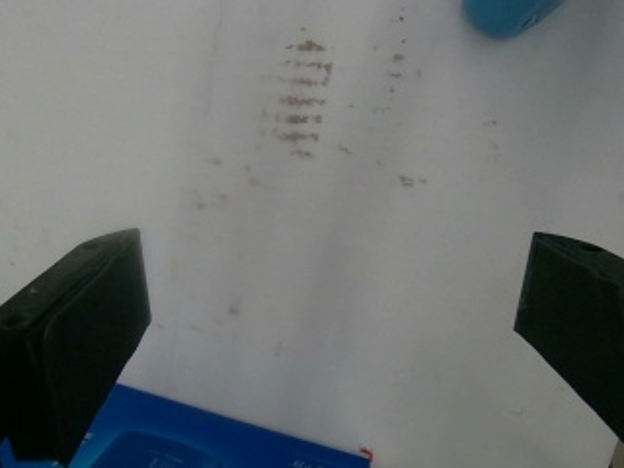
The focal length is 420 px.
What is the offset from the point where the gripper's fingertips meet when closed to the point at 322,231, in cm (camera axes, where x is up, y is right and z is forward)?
(0.9, 0.3, 16.4)

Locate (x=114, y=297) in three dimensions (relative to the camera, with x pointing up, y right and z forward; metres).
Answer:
(-0.012, -0.039, 0.081)

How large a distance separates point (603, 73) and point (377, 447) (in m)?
0.270

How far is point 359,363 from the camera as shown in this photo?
28.5 cm

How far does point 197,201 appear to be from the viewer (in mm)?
287

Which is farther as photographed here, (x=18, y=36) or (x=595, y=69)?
(x=18, y=36)

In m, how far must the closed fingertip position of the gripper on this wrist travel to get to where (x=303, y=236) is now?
0.167

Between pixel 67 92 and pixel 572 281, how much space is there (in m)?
0.325

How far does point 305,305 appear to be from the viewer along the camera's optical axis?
11.24 inches

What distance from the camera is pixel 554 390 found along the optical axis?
0.271 m

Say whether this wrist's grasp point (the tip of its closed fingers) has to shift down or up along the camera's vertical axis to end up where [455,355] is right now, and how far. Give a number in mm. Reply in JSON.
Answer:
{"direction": "down", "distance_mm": 71}

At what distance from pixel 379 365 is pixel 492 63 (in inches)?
7.88

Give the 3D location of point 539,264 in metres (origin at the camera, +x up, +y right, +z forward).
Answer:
(-0.006, 0.045, 0.086)

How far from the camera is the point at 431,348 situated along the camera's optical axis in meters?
0.278

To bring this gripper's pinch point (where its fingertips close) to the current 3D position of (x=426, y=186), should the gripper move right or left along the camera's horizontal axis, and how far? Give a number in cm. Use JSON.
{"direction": "right", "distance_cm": 6.6}

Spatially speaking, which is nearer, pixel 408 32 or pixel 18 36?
pixel 408 32

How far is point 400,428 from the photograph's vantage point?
287mm

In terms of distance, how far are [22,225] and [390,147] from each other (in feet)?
0.905

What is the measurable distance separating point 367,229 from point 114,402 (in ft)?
0.702

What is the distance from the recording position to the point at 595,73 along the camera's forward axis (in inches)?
9.74

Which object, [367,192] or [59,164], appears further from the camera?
[59,164]

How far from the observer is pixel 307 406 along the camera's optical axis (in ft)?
0.964

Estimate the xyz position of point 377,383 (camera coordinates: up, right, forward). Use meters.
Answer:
(-0.100, 0.043, 0.285)

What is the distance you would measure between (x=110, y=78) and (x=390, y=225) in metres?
0.216

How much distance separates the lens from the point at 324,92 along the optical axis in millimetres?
268
